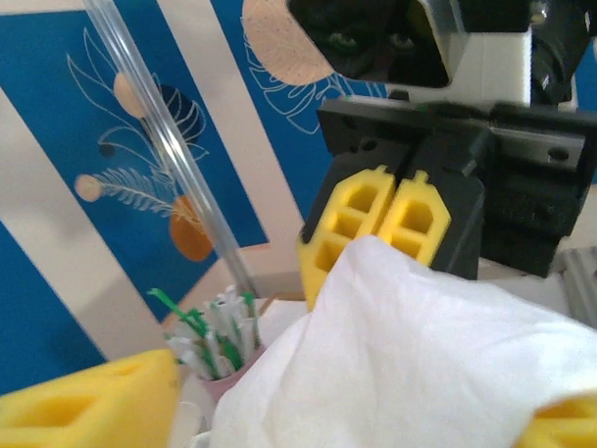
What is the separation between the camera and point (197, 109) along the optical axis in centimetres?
85.1

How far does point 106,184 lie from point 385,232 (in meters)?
0.749

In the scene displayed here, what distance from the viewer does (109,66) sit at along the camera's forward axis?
802 millimetres

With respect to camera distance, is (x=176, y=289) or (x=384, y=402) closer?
(x=384, y=402)

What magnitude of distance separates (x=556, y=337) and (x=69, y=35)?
90.6 cm

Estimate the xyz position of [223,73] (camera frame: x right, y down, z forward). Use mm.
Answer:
(-155, -311, 790)

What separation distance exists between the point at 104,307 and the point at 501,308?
754mm

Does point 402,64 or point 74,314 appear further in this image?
point 74,314

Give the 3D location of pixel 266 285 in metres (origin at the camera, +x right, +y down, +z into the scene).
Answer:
(-0.087, 0.167, 1.042)

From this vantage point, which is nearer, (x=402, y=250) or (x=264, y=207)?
(x=402, y=250)

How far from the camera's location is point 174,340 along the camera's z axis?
51.4 centimetres

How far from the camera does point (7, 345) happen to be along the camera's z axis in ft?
1.838

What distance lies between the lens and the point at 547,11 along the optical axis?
6.98 inches

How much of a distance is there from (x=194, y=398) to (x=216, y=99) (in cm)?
61.3

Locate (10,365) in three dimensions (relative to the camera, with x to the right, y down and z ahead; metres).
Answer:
(-0.426, 0.208, 0.560)

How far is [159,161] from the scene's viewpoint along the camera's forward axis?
88.0 cm

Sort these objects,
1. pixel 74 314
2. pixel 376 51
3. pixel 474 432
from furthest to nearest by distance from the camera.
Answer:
pixel 74 314, pixel 376 51, pixel 474 432

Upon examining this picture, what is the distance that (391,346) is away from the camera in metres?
0.078

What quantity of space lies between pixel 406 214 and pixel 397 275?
0.038 metres

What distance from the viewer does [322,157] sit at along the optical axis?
0.802 metres

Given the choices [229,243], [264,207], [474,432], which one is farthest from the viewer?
[229,243]

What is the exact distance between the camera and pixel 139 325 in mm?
759

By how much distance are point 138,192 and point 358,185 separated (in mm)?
772
